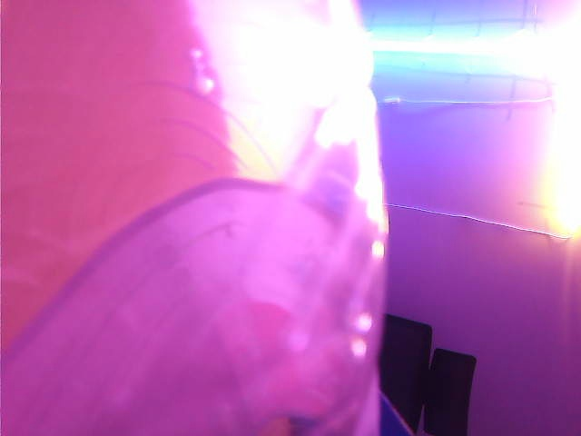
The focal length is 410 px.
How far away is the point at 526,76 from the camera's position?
4.846 ft

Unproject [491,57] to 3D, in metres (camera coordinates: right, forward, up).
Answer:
(0.710, 1.504, 0.576)

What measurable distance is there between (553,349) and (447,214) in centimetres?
62.5

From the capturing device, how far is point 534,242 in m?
1.54

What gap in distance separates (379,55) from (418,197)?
58.3 cm

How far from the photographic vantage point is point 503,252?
1.58 metres

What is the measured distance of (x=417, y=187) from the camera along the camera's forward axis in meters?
1.67

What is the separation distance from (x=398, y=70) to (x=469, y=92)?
0.28 m

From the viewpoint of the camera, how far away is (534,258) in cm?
154.6

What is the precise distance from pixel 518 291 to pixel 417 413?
598 mm

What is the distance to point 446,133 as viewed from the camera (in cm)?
160.1

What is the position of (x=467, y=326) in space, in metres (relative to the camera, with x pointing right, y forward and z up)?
(0.687, 1.663, -0.440)

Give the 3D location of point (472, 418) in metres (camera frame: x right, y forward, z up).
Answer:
(0.720, 1.690, -0.821)

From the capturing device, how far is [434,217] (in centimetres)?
165.9

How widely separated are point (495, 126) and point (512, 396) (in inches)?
41.08

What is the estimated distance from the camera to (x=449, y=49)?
1.55 m

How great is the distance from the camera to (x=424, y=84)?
1601 mm

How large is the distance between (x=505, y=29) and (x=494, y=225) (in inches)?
27.88
